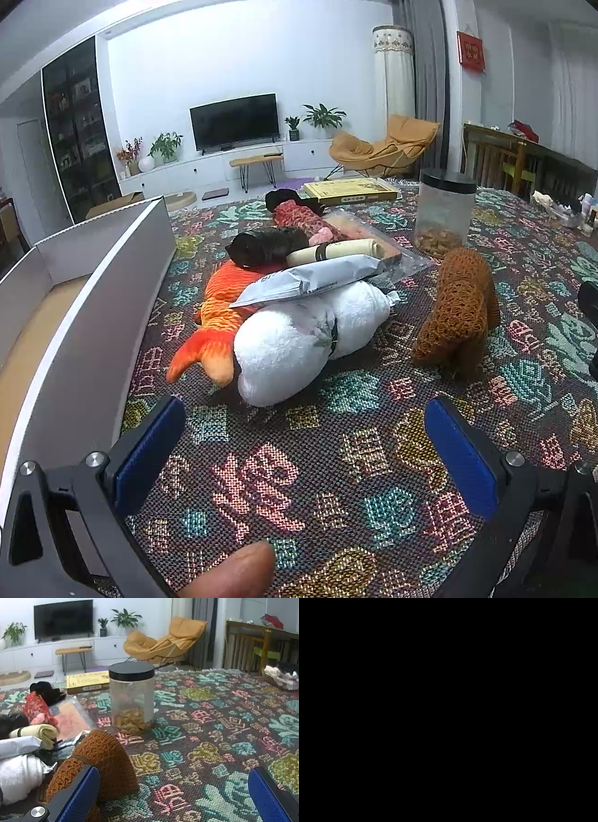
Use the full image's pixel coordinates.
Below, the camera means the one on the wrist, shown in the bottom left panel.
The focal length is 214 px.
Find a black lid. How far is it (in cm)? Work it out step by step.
Pixel: (131, 672)
Opposite edges: (109, 672), (154, 670)
Span in the image = sqrt((154 - 109)^2 + (672 - 670)^2) = 45 px
Physical span: about 7.8 cm
Depth = focal length * physical span / span in the image = 214 * 7.8 / 45 = 37.1 cm
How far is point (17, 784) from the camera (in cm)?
19.5
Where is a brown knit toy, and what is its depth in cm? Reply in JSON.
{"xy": [102, 761], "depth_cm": 21.8}
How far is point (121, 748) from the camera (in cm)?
24.4
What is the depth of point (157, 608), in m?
2.802
